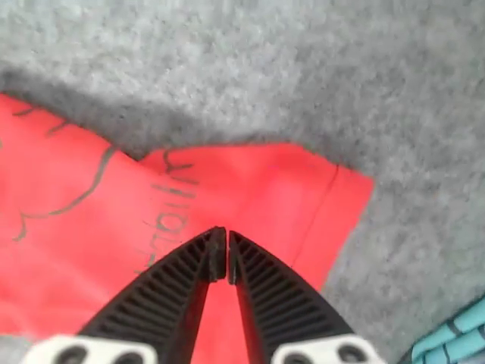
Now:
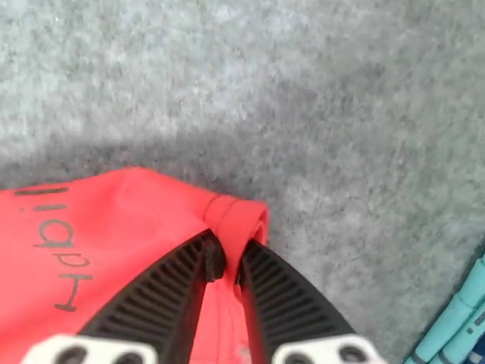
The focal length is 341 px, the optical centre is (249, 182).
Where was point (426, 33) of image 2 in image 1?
out of view
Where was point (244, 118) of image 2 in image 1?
[371, 79]
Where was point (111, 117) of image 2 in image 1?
[236, 50]
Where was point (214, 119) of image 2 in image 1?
[342, 73]
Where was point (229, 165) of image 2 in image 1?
[341, 124]
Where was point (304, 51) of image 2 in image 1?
[458, 20]
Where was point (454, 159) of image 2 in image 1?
out of view
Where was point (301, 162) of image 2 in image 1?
[413, 134]
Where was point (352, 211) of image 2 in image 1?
[445, 191]
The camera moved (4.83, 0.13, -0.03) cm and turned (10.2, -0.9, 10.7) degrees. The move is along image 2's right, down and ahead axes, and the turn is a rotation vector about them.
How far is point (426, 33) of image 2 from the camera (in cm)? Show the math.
Match in image 1: out of view, so can't triangulate
Estimated depth ≈ 13.6 cm
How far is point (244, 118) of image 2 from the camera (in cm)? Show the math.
Match in image 1: (371, 79)
Lens distortion: small
With the camera's turn undone = (371, 79) rotated by (-10.2, 0.9, -10.7) degrees = (357, 122)
Parallax in x = 357 − 244 = 113 px
Pixels from centre = 357 − 249 = 108 px
Depth = (focal length × move right − pixels from centre × move ahead) / parallax = (341 × 4.83 − 108 × (-0.03)) / 113 = (1647.03 − (-3.24)) / 113 = 1650.27 / 113 = 14.6 cm
